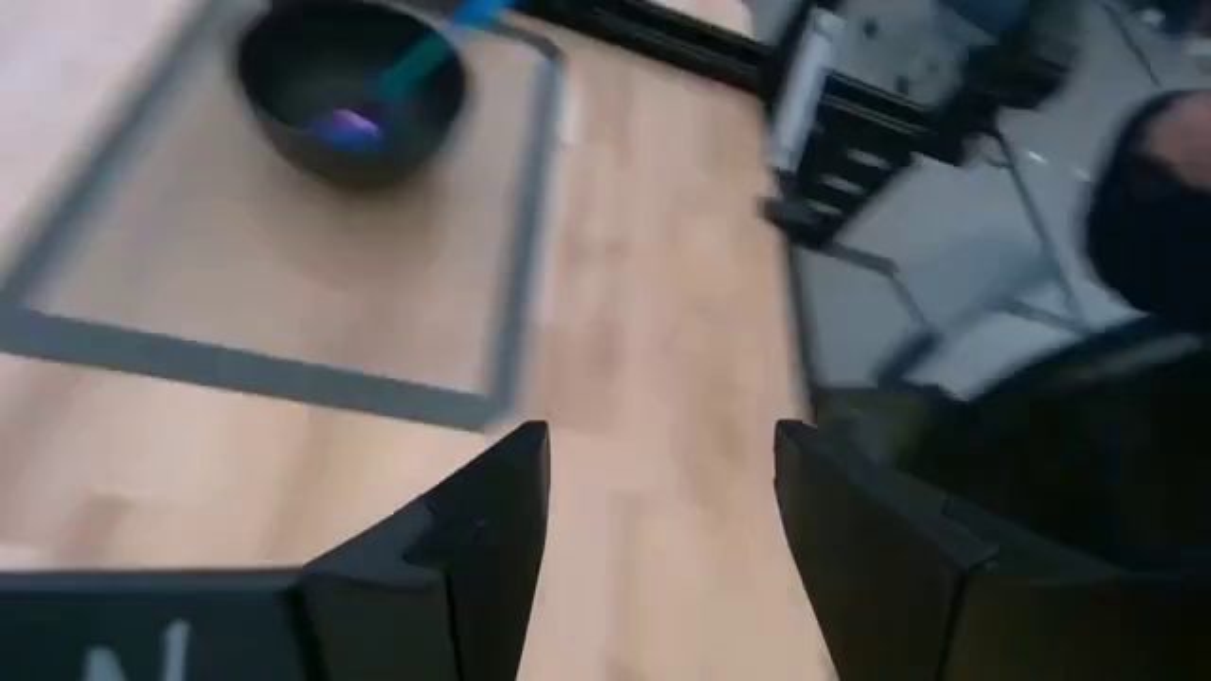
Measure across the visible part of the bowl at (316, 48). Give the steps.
Actual span ≈ 13.9 cm
Edges: (245, 95), (466, 95)
Span in the image = 466 - 245 = 221 px
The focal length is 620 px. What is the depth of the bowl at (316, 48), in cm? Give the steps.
Distance = focal length · actual span / span in the image = 620 · 13.9 / 221 = 39.0 cm
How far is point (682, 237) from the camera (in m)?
0.52
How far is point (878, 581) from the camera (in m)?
0.07
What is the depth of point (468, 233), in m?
0.45
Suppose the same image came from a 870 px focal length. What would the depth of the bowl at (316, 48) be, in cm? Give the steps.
Distance = focal length · actual span / span in the image = 870 · 13.9 / 221 = 54.7 cm
